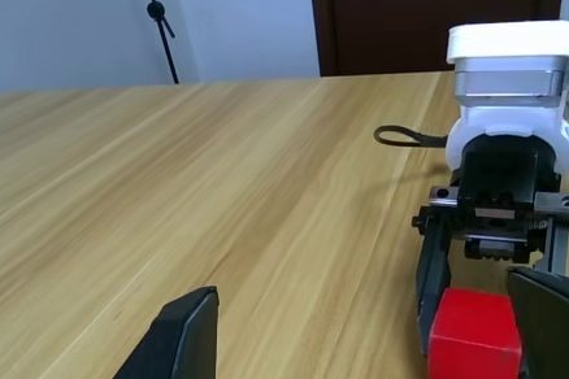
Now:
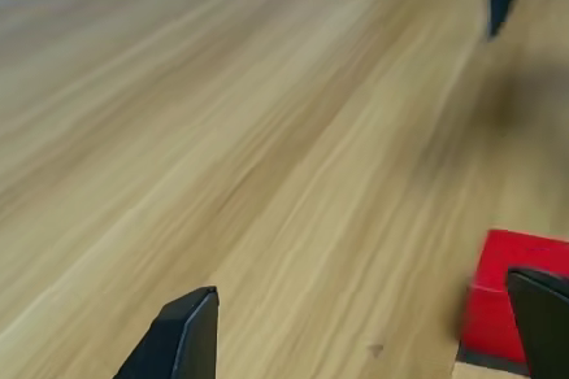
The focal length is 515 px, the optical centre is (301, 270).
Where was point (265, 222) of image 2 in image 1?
[240, 306]
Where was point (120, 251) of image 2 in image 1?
[101, 341]
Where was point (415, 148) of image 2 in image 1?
[372, 230]
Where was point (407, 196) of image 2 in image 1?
[369, 274]
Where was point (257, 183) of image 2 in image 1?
[230, 269]
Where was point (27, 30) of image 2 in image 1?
out of view
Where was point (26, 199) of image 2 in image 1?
[4, 296]
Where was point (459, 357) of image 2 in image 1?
out of view
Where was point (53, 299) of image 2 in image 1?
out of view
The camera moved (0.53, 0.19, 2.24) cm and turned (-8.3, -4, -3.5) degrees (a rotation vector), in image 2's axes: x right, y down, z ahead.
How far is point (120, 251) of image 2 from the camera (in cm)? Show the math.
Match in image 1: (101, 341)
Lens distortion: small
With the camera's turn undone = (101, 341) rotated by (8.3, 4, 3.5) degrees = (141, 254)
Parallax in x = 141 - 120 = 21 px
Pixels from centre = 141 - 301 = -160 px
Depth = (focal length · move right - pixels from centre · move ahead) / parallax = (515 · 0.53 - (-160) · 2.24) / 21 = (272.95 - (-358.4)) / 21 = 631.35 / 21 = 30.1 cm
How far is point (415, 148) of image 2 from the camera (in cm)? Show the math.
Match in image 1: (372, 230)
Lens distortion: small
With the camera's turn undone = (372, 230) rotated by (8.3, 4, 3.5) degrees = (416, 158)
Parallax in y = 158 - 148 = 10 px
Pixels from centre = 158 - 270 = -112 px
Depth = (focal length · move down - pixels from centre · move ahead) / parallax = (515 · 0.19 - (-112) · 2.24) / 10 = (97.85 - (-250.88)) / 10 = 348.73 / 10 = 34.9 cm
